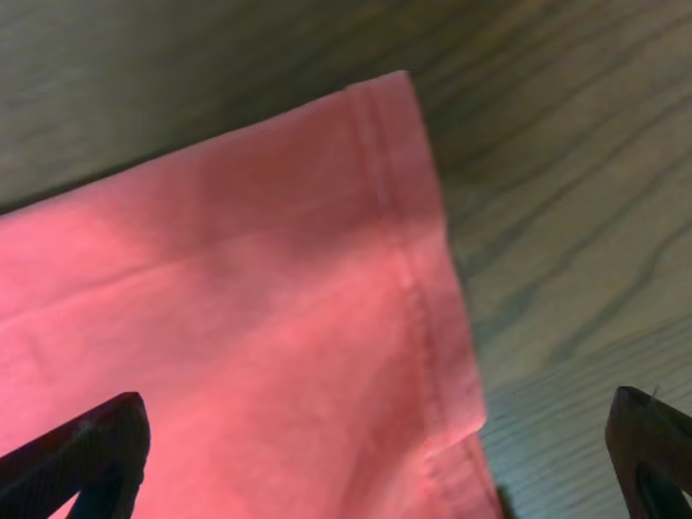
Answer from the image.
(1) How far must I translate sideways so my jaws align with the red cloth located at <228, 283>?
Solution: With respect to the gripper tips, the lateral displacement of the red cloth located at <228, 283> is 4.7 cm to the left.
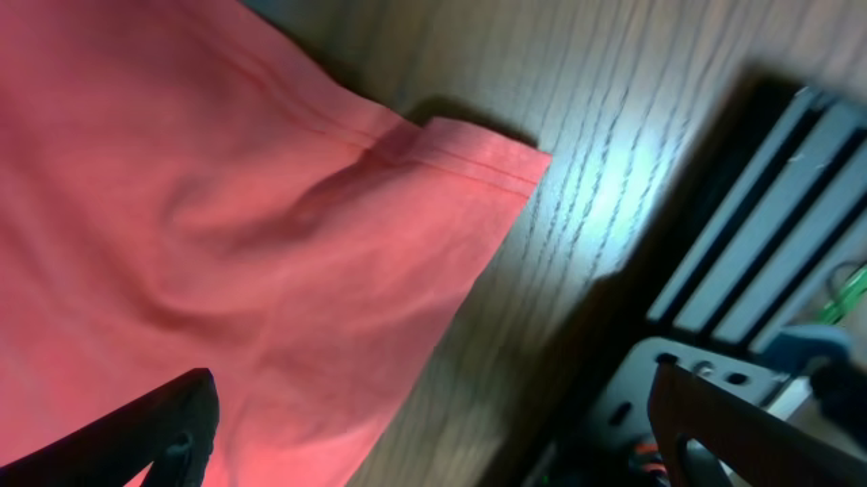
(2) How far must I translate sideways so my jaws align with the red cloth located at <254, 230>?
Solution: With respect to the gripper tips, the lateral displacement of the red cloth located at <254, 230> is 7.6 cm to the left.
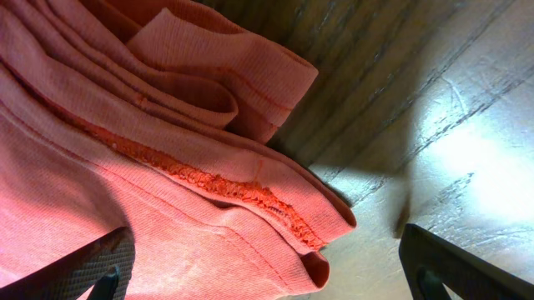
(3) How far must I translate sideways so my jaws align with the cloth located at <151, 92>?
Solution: With respect to the gripper tips, the lateral displacement of the cloth located at <151, 92> is 2.4 cm to the left.
